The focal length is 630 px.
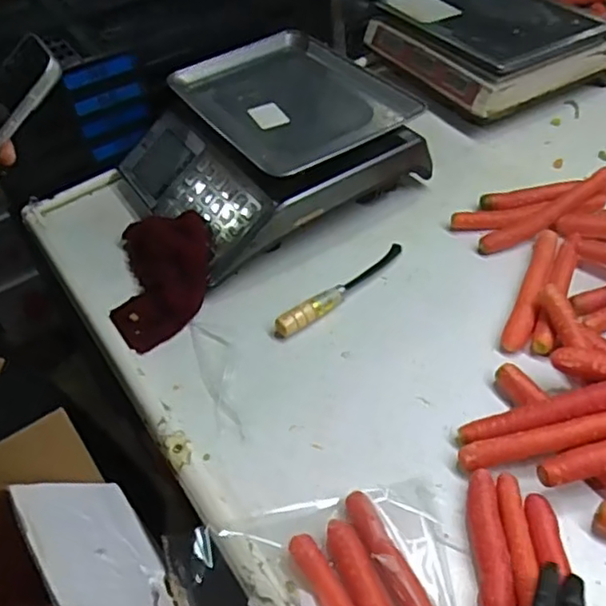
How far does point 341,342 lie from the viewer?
0.707 meters

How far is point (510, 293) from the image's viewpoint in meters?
0.723

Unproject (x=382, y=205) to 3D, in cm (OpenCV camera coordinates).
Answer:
(10.9, -13.4, 86.5)

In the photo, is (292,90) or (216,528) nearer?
(216,528)

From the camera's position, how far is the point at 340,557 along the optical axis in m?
0.523

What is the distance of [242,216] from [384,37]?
0.506 m

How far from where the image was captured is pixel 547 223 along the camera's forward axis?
774 mm

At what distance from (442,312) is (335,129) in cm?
28.5

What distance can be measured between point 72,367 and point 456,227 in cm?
121.3

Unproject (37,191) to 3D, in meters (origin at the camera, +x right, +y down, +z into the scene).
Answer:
(-0.398, -0.167, 0.942)

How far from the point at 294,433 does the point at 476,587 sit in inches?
8.68

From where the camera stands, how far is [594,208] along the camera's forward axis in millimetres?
800

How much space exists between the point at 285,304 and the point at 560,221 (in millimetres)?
355

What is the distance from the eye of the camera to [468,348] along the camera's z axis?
0.677 m

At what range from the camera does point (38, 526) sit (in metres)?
0.555

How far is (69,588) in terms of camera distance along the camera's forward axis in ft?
1.708

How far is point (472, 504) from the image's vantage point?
0.542m

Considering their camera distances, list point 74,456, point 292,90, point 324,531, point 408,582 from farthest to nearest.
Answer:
1. point 292,90
2. point 74,456
3. point 324,531
4. point 408,582

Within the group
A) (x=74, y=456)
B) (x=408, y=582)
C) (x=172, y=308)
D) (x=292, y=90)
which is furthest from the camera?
(x=292, y=90)

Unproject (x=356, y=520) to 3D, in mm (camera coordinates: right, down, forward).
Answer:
(46, 187, 540)

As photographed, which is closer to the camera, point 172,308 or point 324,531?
point 324,531

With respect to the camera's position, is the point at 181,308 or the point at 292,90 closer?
the point at 181,308

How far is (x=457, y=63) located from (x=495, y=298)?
42.9 cm
